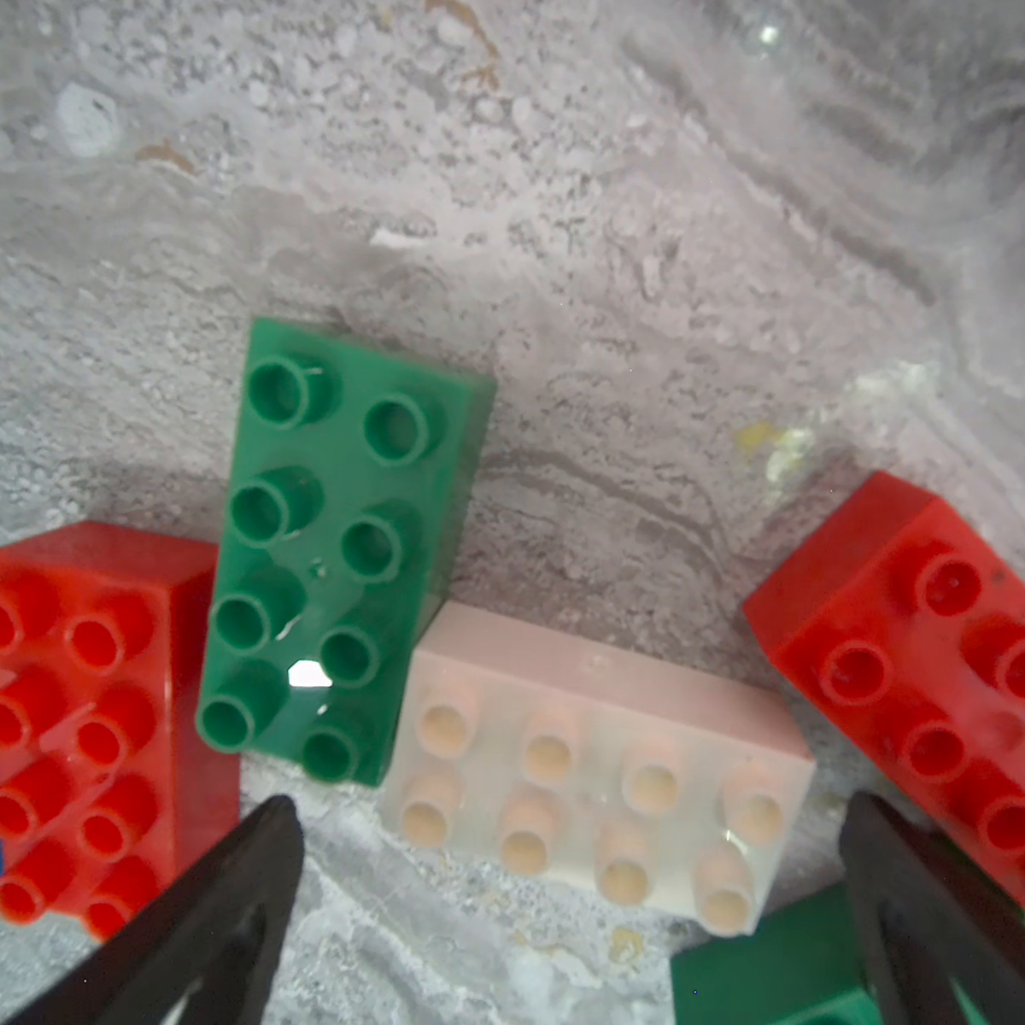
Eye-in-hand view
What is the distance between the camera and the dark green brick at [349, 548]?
I'd estimate 8.1 cm.
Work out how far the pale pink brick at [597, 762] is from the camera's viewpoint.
Somewhere near 8.9 cm.
